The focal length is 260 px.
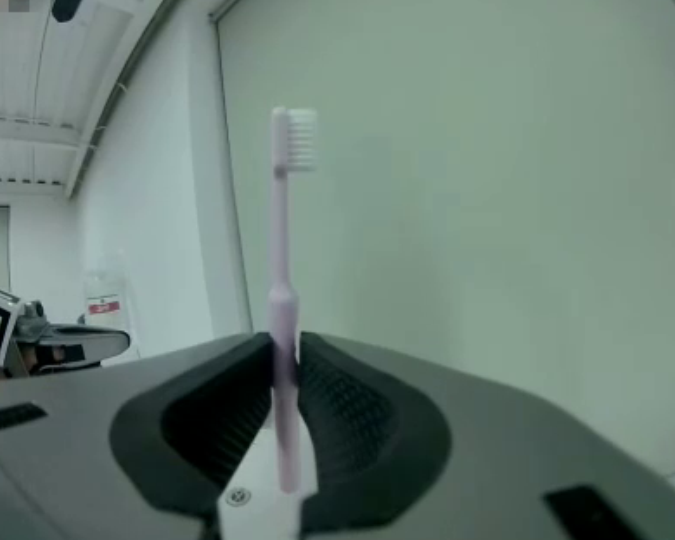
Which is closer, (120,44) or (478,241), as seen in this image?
(478,241)

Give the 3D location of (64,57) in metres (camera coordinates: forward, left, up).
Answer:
(0.810, 1.904, 1.406)

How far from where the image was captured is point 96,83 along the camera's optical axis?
46.94 inches

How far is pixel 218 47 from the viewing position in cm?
89.0

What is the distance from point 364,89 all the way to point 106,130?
95.50 inches

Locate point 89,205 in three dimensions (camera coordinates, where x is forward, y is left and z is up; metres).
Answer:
(2.043, 2.732, 0.577)

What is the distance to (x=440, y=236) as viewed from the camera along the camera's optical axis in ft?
1.982

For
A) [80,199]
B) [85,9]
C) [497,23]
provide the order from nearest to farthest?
[497,23]
[85,9]
[80,199]

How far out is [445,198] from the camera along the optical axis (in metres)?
0.583

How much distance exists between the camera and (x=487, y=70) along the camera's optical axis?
470mm

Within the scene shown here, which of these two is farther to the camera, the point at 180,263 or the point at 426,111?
the point at 180,263

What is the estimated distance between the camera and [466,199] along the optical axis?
56.2 cm

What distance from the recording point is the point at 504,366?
22.61 inches

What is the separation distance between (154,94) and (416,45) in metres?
1.300

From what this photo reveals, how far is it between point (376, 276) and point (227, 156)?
76.1 centimetres

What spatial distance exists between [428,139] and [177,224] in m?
0.934

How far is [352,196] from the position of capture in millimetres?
697
